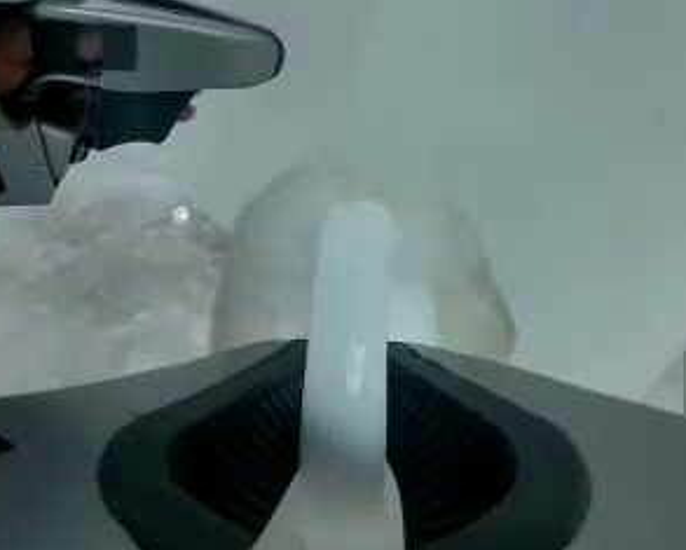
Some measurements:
Tell me how much more distant point (83, 361) is than the bathtub at (581, 5).
Approximately 25.5 cm.
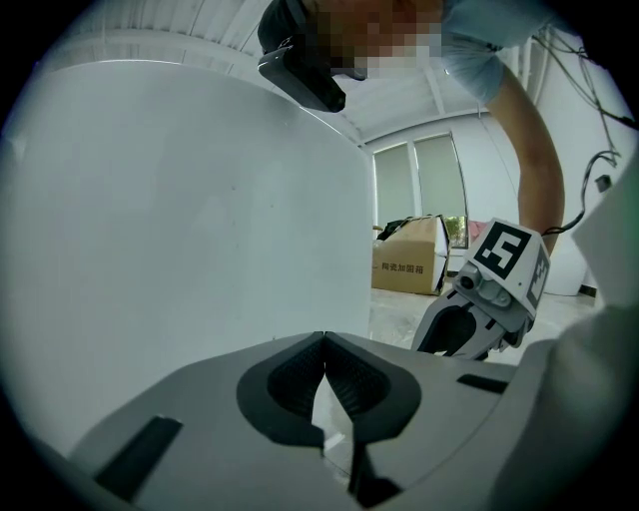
Tell me how much more distant point (379, 245) is than point (348, 190).
Approximately 105.7 cm.
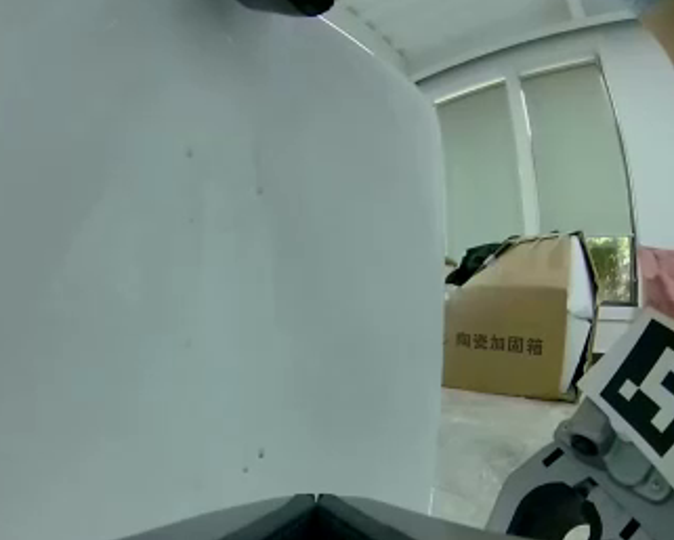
Tell me how much more distant the cardboard box at (517, 345) is than the tub wall at (57, 219).
Approximately 103.8 cm.
